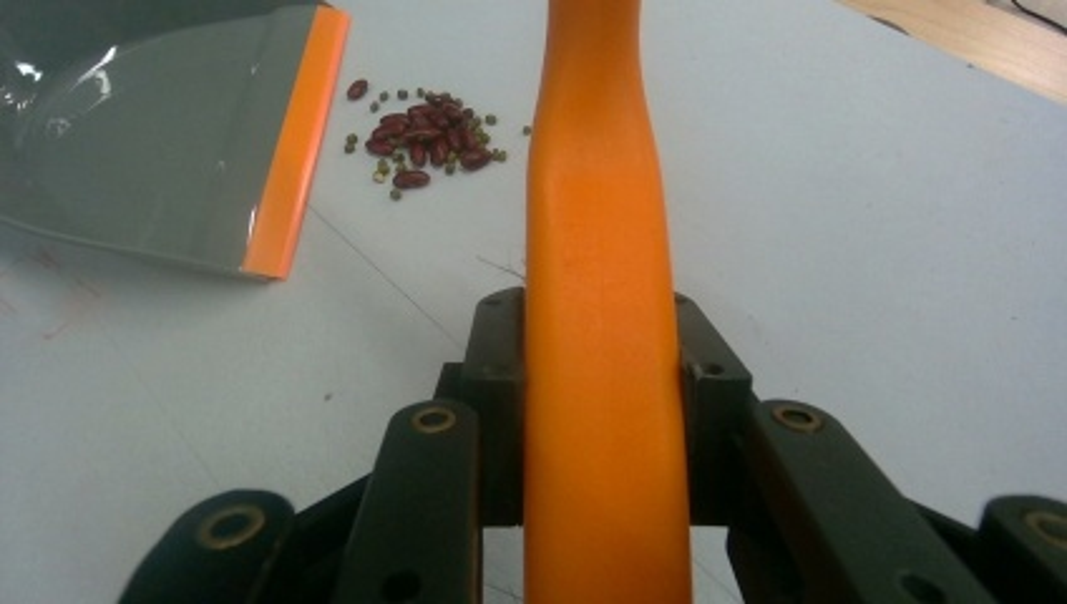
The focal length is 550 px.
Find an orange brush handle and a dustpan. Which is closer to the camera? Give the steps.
Orange brush handle: pixel (605, 436), depth ≈ 7.6 cm
Dustpan: pixel (164, 94), depth ≈ 27.4 cm
Depths: 7.6 < 27.4
Answer: orange brush handle
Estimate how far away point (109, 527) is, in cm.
17.8
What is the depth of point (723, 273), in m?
0.227
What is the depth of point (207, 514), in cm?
5.8
